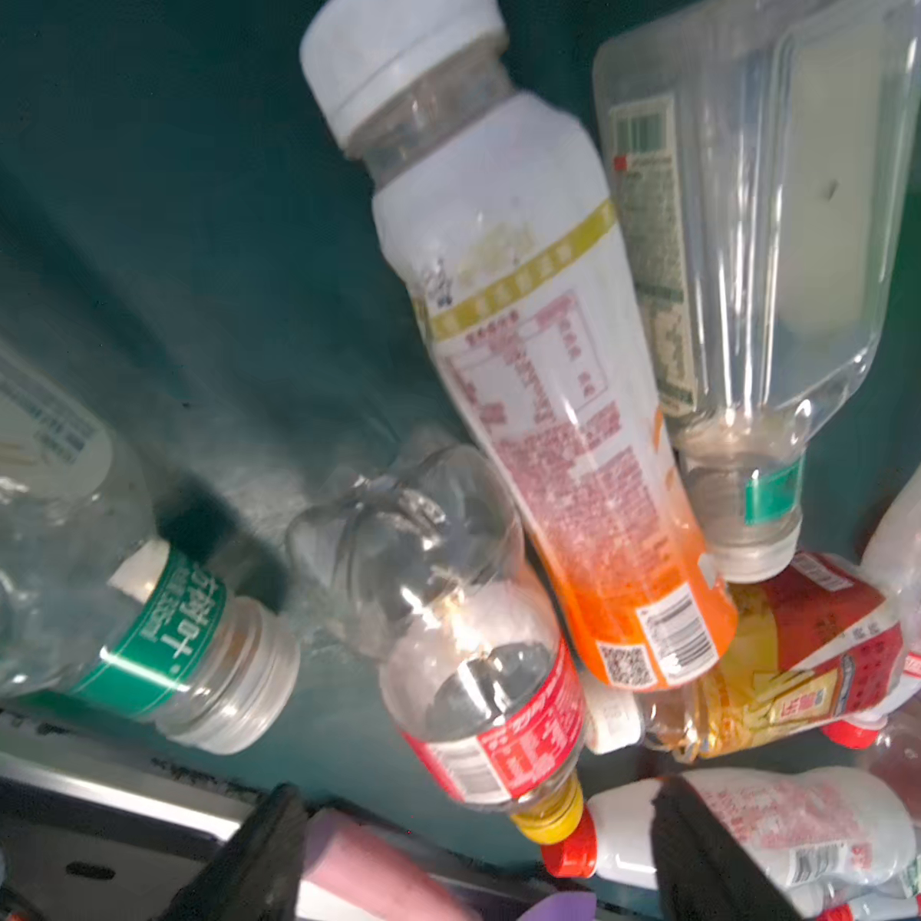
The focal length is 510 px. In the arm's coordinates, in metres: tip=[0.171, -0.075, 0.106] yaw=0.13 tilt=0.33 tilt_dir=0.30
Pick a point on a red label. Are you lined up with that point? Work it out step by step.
Red label: pixel (487, 769)
Going straight down, the gripper lands at: (413, 638)
Gap right in the image ≈ 0.018 m
Gap up in the image ≈ -0.044 m
Image right, in the arm's axes = (cos(yaw), sin(yaw)) = (cos(0.13), sin(0.13)) = (0.992, 0.130)
Image up, in the arm's axes = (-sin(yaw), cos(yaw)) = (-0.130, 0.992)
Move = gap right · image right + gap up · image up = 0.018 · (0.992, 0.130) + (-0.044) · (-0.130, 0.992) = (0.024, -0.041) m
Target = tip + move = (0.171, -0.075) + (0.024, -0.041) = (0.195, -0.116) m
Length of the move = √(0.024² + (-0.041)²) = 0.048 m
Lined up (within 0.02 m)? 0.048 ≥ 0.02, so no
